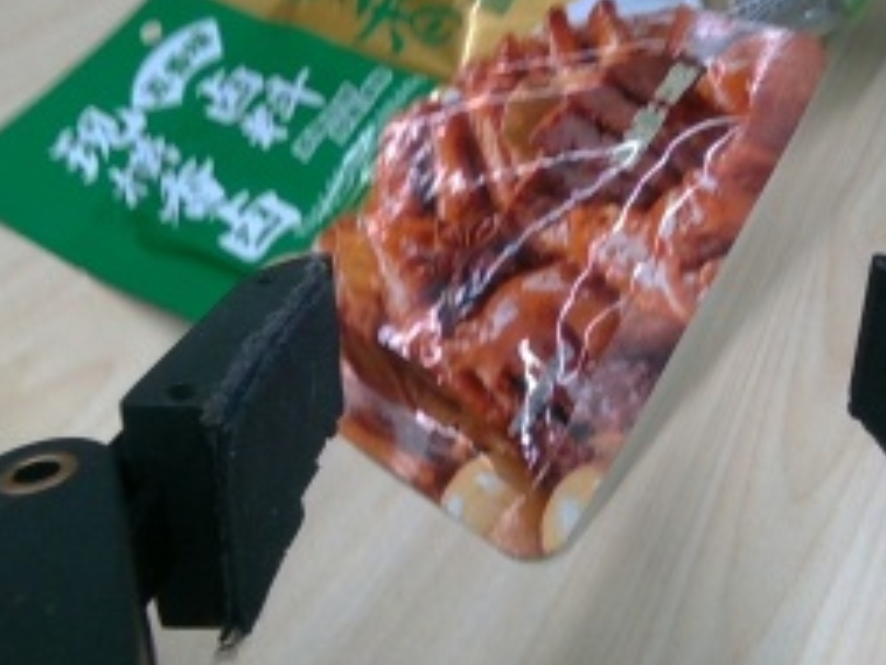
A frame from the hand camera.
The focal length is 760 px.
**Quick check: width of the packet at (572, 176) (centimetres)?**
10.0 centimetres

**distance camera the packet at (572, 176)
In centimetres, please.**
20.7 centimetres

